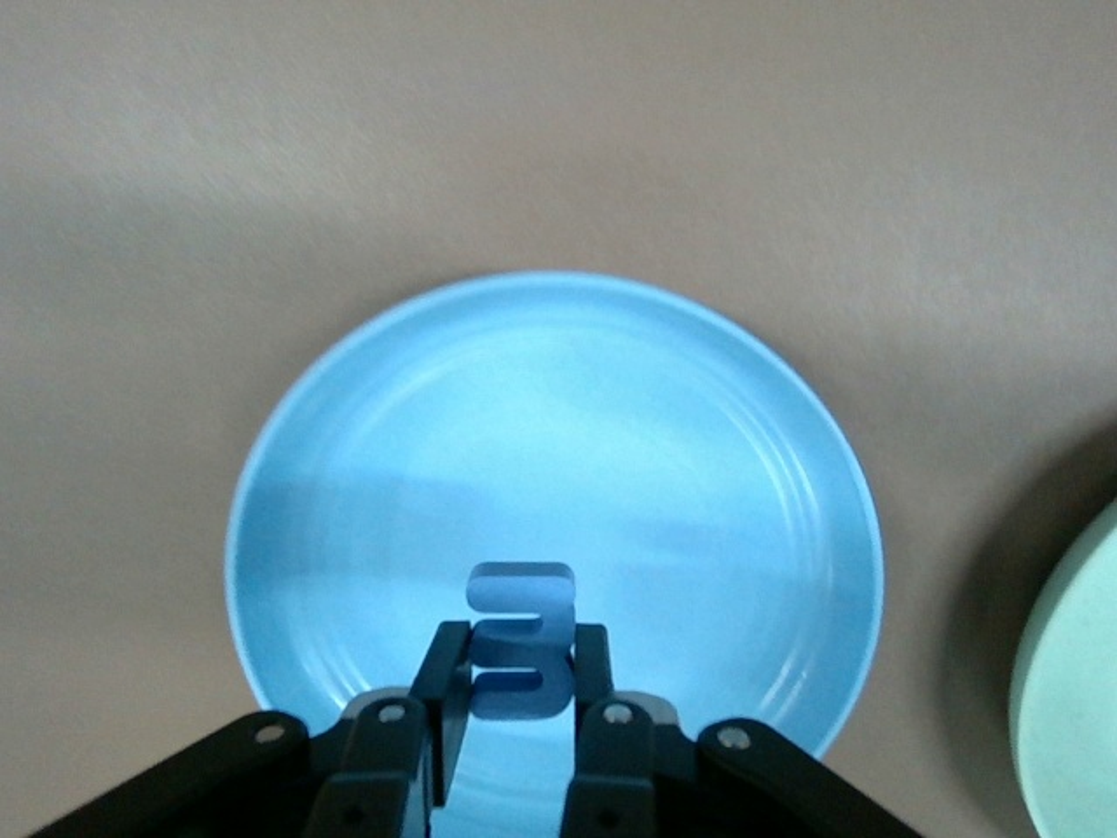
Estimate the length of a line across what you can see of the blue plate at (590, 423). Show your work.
Real size: about 18.4 cm
Edge pixels: (238, 492), (876, 522)
Size in pixels = sqrt((876 - 238)^2 + (522 - 492)^2) = 639 px
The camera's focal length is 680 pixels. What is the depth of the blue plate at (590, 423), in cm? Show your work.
Depth = focal length * real size / size in pixels = 680 * 18.4 / 639 = 19.6 cm
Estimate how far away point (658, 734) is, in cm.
12.2
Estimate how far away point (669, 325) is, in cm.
18.9
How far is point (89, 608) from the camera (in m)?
0.234
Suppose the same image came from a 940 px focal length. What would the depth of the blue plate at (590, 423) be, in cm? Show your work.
Depth = focal length * real size / size in pixels = 940 * 18.4 / 639 = 27.1 cm
